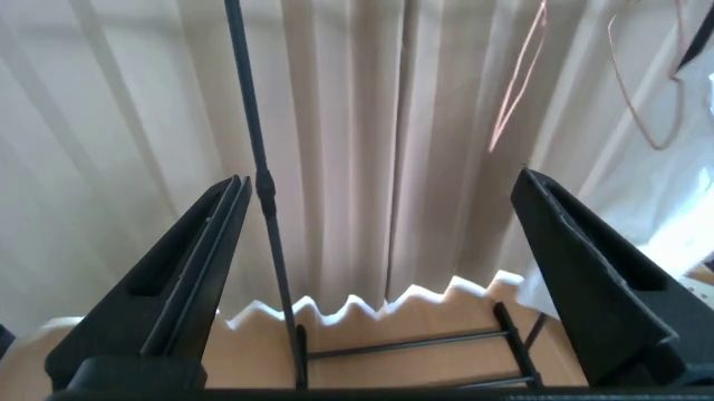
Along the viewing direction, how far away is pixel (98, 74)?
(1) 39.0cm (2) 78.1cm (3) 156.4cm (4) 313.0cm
2
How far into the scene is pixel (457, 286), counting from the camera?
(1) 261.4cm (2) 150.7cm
2
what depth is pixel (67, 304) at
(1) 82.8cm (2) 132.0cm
2
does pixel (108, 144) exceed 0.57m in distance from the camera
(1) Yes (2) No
1
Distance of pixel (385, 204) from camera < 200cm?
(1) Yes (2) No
1
